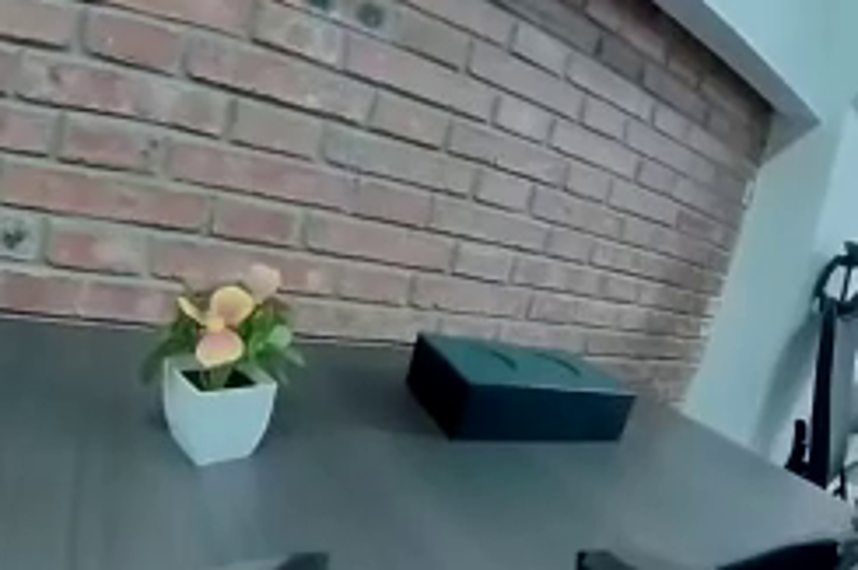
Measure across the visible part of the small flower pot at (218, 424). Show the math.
True size ~ 7.9 cm
Edge pixels: (166, 410), (271, 410)
Size in pixels = 271 - 166 = 105 px
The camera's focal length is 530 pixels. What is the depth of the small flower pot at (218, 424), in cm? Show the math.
Distance from the camera = focal length * true size / size in pixels = 530 * 7.9 / 105 = 39.9 cm
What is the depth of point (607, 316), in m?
1.046
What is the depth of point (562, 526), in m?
0.426
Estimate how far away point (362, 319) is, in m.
0.749
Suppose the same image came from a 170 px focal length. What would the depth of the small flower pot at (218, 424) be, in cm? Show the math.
Distance from the camera = focal length * true size / size in pixels = 170 * 7.9 / 105 = 12.8 cm
